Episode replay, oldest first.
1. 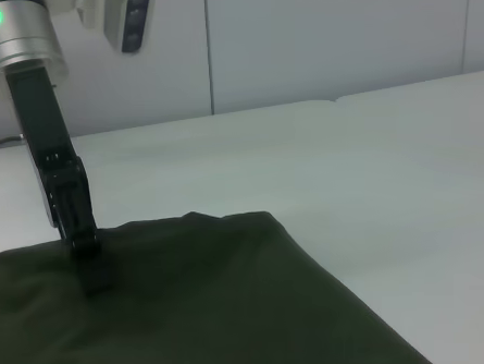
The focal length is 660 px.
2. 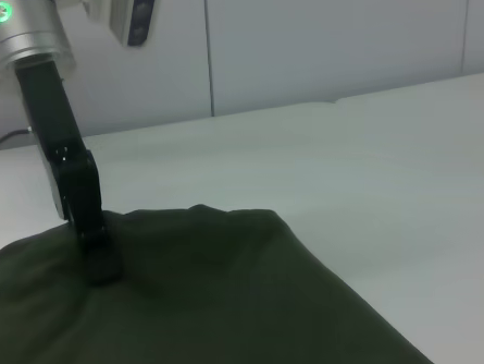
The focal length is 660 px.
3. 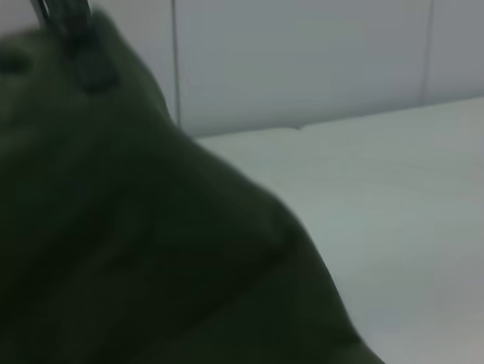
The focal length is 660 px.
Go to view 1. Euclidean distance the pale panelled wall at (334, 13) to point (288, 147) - 0.257 m
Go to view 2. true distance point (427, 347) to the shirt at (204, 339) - 0.126 m
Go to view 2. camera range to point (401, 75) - 0.943 m
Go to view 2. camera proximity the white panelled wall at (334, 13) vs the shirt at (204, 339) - The shirt
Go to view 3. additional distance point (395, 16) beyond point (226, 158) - 0.168 m
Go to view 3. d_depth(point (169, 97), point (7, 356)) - 0.476 m
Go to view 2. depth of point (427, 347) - 0.372 m
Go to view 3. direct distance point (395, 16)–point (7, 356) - 0.736 m
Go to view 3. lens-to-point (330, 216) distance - 0.594 m
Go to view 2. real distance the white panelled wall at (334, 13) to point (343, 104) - 0.120 m
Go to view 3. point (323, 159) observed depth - 0.752 m
